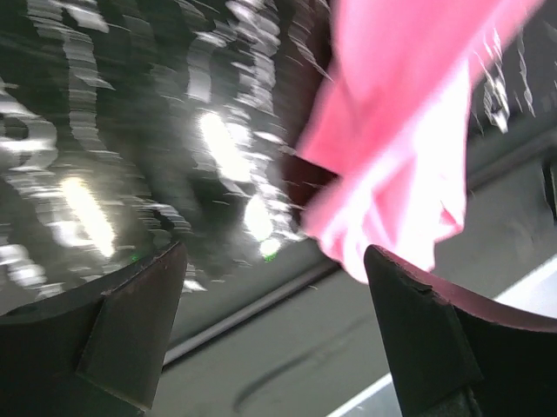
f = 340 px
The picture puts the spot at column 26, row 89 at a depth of 18.6 centimetres.
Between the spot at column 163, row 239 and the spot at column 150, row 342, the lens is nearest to the spot at column 150, row 342.
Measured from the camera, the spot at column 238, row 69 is 22.1 centimetres away.
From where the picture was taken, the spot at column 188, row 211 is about 22.8 centimetres away.
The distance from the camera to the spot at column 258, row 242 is 24.8 centimetres.
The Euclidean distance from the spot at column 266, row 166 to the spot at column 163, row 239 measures 8.6 centimetres.
